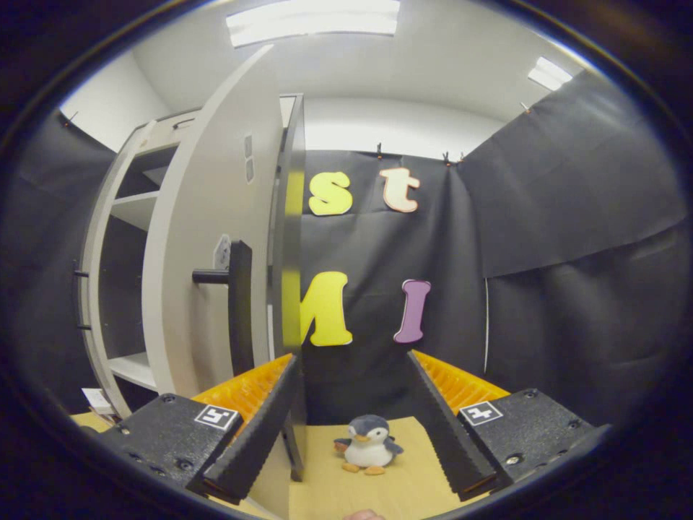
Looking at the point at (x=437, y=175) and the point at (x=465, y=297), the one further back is the point at (x=437, y=175).
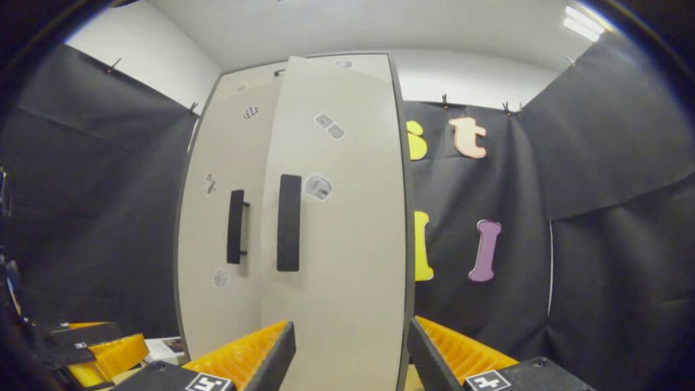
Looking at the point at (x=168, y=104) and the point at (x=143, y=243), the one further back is the point at (x=168, y=104).
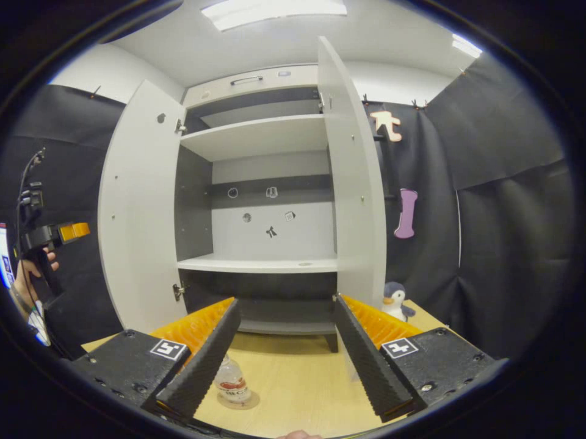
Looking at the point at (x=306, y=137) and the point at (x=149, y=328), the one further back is the point at (x=306, y=137).
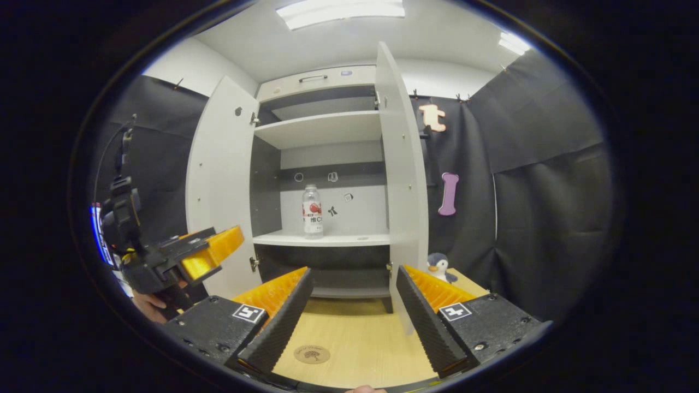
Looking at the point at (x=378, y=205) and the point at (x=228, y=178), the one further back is the point at (x=378, y=205).
